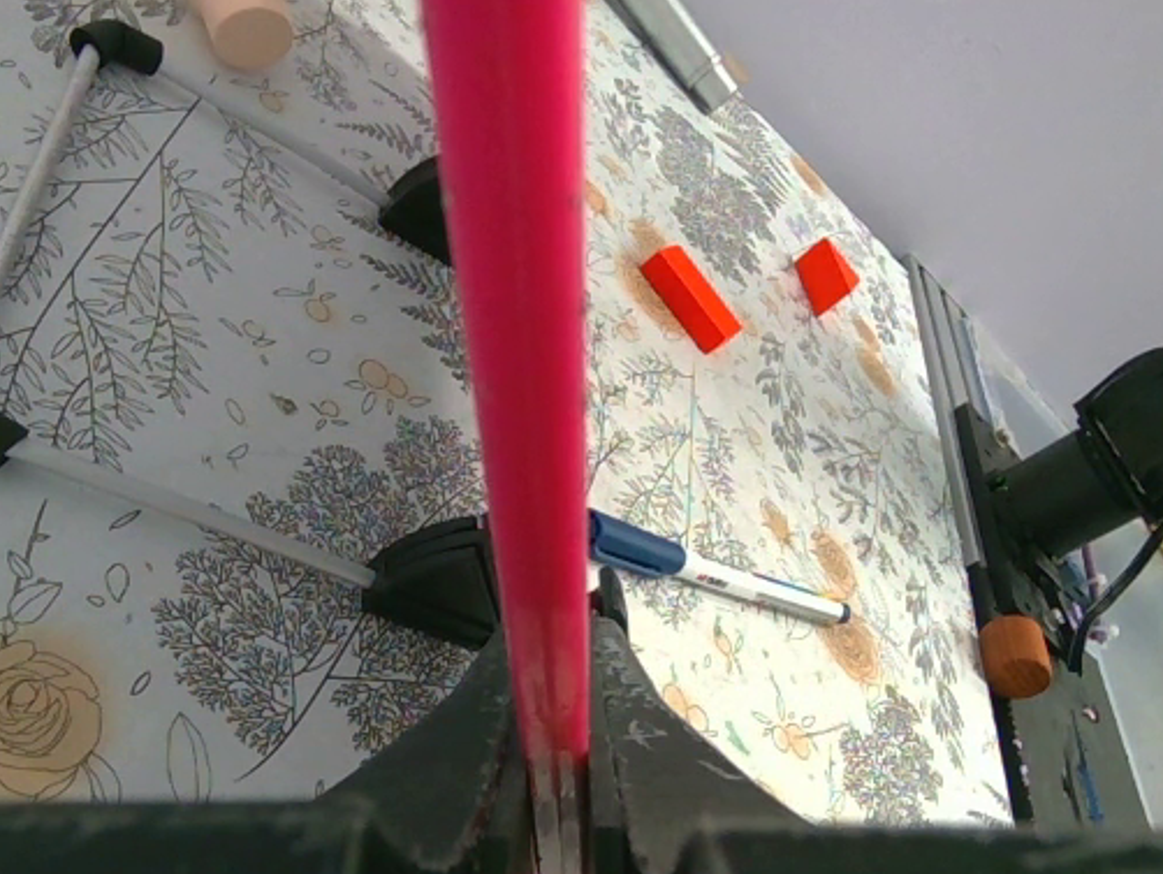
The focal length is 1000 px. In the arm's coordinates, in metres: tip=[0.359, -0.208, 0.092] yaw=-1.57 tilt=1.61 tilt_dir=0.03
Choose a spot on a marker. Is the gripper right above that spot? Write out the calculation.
Marker: pixel (631, 550)
Where the gripper would land: (289, 834)
Gap right in the picture: about 0.088 m
Gap up in the picture: about 0.118 m
Picture right, in the arm's axes = (cos(yaw), sin(yaw)) = (cos(-1.57), sin(-1.57)) = (0.001, -1.000)
Picture up, in the arm's axes = (-sin(yaw), cos(yaw)) = (1.000, 0.001)
Move = gap right * picture right + gap up * picture up = 0.088 * (0.001, -1.000) + 0.118 * (1.000, 0.001) = (0.118, -0.088) m
Goal = tip + move = (0.359, -0.208) + (0.118, -0.088) = (0.477, -0.296) m
Length of the move = sqrt(0.118^2 + (-0.088)^2) = 0.147 m
Lined up (within 0.02 m)? 0.147 >= 0.02, so no
